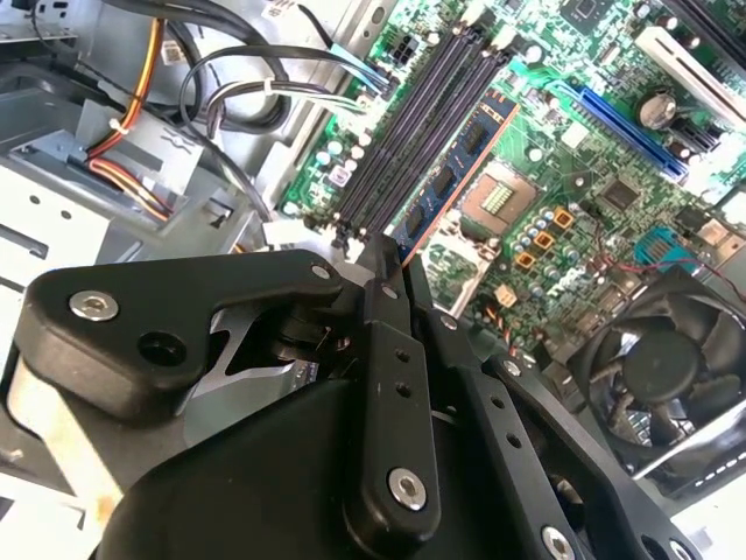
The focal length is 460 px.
For the processor socket to reach the ram, which depth direction relative to the camera is needed: farther or closer?

Closer

Taking the black fan as the fixed target, in which direction, right or left, must the processor socket travel within the frame?

Right

Would a robot that picked up the ram and carried it to the black fan need to move it farther from the camera or closer to the camera?

Farther

Toward which side of the frame must the ram be moved to get to the black fan? Say left or right.

Right

Is the black fan down or up from the ram as it appears in the image?

Down

Would a finger opening of 58 mm be wide enough for the processor socket? Answer yes or no.

Yes

To get to the black fan, does the processor socket need to travel up or down in the frame?

Down

